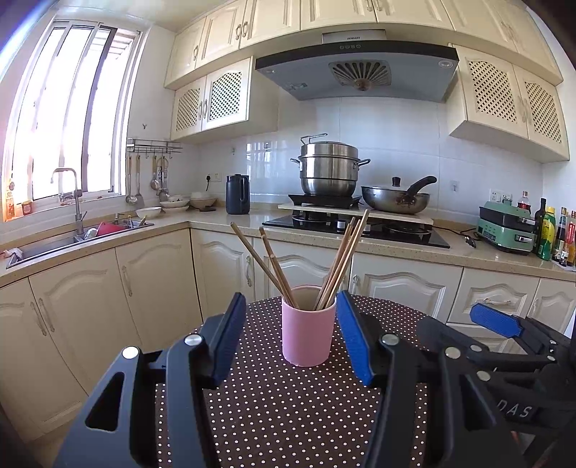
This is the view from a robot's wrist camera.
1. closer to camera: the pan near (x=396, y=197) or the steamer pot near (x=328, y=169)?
the pan
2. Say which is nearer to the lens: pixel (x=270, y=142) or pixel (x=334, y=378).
pixel (x=334, y=378)
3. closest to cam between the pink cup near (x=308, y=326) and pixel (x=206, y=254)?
the pink cup near (x=308, y=326)
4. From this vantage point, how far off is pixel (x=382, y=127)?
approximately 106.7 cm
